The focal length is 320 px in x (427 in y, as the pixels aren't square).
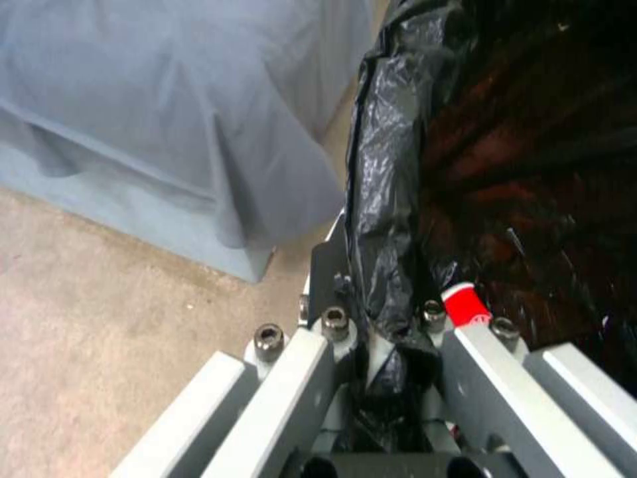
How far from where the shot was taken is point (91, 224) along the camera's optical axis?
59.0 cm

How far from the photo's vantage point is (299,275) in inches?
19.89

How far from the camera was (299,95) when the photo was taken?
337mm

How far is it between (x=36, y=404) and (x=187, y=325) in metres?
0.224

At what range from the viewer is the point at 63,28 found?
301 mm

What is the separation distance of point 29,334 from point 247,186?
0.454 m

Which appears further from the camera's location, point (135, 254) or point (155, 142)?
point (135, 254)

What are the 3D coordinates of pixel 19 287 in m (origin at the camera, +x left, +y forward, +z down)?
(0.515, 0.549, 0.056)

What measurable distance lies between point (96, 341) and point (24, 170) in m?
0.252

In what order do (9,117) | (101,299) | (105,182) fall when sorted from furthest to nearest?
(101,299)
(105,182)
(9,117)

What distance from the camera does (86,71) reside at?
0.957 ft

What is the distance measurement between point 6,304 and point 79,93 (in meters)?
0.423

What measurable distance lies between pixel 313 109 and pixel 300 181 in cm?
7.8

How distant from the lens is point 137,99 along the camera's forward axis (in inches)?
11.36

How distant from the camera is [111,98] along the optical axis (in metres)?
0.294

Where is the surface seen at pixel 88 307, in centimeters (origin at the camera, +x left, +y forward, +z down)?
(37.3, 51.8, 7.7)

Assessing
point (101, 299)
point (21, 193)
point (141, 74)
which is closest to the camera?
point (141, 74)

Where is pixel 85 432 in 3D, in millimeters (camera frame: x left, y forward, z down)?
(318, 436, 192)

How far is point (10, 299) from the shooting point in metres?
0.540

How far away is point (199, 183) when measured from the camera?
1.089 ft

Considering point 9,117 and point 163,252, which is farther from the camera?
point 163,252

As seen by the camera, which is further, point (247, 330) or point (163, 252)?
point (163, 252)

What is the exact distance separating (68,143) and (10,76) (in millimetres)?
60
